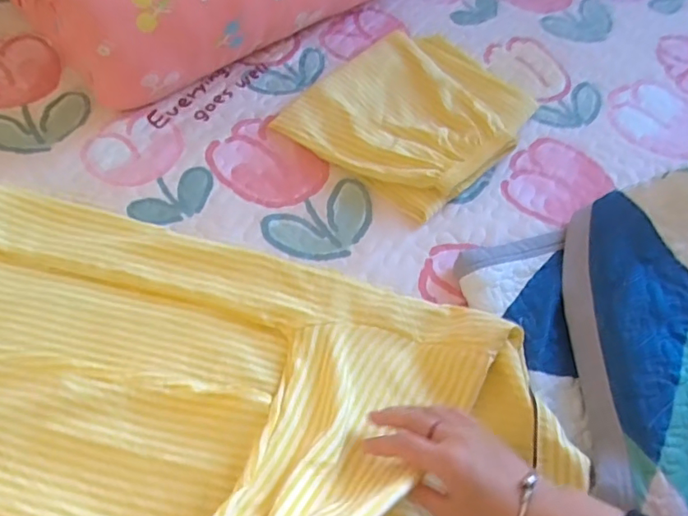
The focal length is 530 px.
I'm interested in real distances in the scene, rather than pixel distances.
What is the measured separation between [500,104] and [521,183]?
0.11m

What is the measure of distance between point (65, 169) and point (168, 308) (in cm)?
24.9

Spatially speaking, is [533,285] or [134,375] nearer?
[134,375]

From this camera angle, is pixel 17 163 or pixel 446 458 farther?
pixel 17 163

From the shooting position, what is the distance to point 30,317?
1.752ft

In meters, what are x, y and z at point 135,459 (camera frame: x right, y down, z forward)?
(-0.182, 0.176, 0.474)

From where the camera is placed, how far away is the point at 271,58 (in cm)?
76.4

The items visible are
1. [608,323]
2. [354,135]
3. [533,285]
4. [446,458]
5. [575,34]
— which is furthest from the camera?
[575,34]

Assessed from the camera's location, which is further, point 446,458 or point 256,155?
point 256,155

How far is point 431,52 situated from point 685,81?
1.253 feet

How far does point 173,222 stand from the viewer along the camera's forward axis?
0.61m

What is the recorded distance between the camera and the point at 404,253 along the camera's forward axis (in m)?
0.60

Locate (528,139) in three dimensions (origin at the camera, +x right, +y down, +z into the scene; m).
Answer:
(0.251, -0.161, 0.705)

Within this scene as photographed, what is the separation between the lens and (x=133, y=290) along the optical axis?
0.56 meters

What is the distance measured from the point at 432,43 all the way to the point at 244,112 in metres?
0.30

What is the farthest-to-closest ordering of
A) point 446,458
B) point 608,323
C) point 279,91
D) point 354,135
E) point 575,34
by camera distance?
point 575,34
point 279,91
point 354,135
point 608,323
point 446,458

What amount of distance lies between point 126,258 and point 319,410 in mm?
269

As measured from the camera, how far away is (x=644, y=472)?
42.9 centimetres

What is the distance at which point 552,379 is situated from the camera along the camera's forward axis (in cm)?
50.8

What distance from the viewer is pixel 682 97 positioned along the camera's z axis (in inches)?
29.36

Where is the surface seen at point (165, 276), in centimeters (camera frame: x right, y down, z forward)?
(-18.6, 1.9, 56.6)

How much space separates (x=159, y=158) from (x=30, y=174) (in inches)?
5.83

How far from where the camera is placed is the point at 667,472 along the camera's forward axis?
1.389 feet
